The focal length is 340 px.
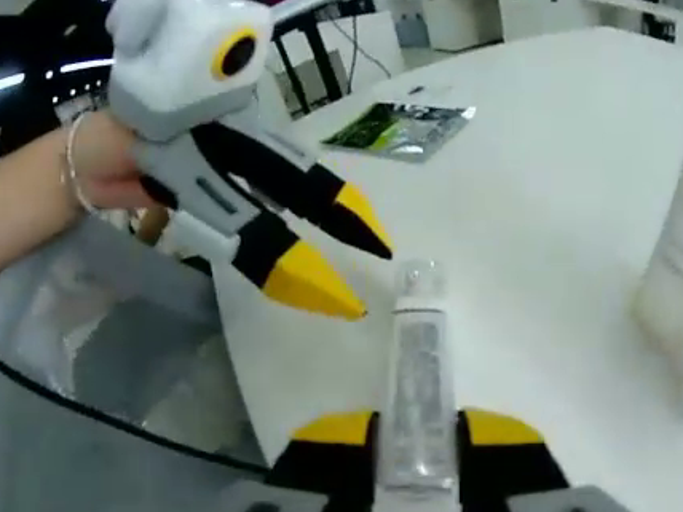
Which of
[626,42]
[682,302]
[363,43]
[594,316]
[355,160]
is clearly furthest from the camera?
[363,43]

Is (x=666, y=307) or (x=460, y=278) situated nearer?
(x=666, y=307)

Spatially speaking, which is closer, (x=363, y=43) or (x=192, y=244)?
(x=192, y=244)

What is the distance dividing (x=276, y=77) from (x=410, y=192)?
178.8cm

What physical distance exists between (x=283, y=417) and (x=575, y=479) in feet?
0.512

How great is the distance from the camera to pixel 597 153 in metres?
0.228

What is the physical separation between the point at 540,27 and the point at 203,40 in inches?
116.90

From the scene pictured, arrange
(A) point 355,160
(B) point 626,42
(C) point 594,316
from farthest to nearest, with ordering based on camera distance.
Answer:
(B) point 626,42
(A) point 355,160
(C) point 594,316

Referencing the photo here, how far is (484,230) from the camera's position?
216mm

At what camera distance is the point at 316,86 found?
2.065 metres

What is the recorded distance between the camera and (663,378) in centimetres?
10.1

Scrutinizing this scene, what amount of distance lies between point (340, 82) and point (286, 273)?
6.801 feet

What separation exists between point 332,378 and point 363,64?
2.049 metres

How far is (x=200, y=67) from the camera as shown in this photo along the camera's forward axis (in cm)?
11.4

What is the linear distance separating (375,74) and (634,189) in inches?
79.00

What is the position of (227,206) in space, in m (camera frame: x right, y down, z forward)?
(-0.052, -0.022, 0.143)

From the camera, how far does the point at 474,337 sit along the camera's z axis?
166 millimetres

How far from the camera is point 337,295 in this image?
148 mm

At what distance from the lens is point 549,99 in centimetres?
32.3

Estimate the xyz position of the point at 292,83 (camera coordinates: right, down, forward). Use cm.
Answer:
(-28.1, -85.6, 151.8)

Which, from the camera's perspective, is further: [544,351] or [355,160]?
[355,160]

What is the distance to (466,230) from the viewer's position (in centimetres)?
22.2

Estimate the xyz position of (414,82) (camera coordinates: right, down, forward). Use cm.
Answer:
(10.6, -28.6, 48.5)
